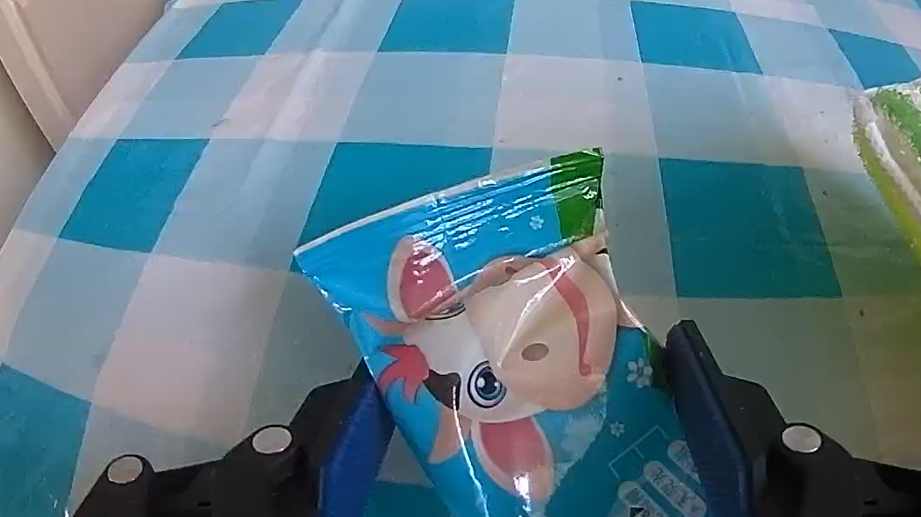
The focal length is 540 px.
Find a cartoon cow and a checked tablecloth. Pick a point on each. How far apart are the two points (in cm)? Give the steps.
Cartoon cow: pixel (519, 371), depth ≈ 10.4 cm
Checked tablecloth: pixel (457, 37), depth ≈ 22.9 cm
Offset in the image plane ≈ 11.1 cm
Depth offset = 22.9 − 10.4 = 12.5 cm
Total distance = √(offset in the image plane² + depth offset²) = √(11.1² + 12.5²) = 16.7 cm
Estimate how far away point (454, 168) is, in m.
0.177
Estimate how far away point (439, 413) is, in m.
0.097
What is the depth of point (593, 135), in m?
0.190
